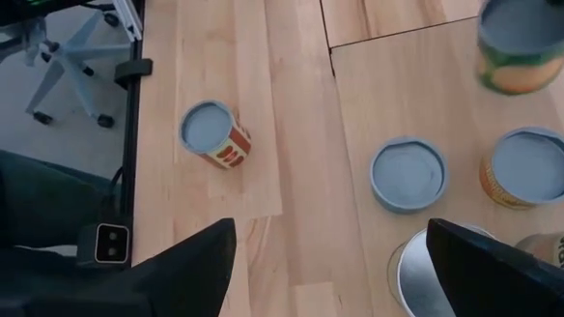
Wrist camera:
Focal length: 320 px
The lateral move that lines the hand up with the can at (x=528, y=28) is 0.17 m to the right.
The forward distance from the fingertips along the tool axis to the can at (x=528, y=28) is 0.18 m.
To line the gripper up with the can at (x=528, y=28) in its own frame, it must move 0.08 m up.
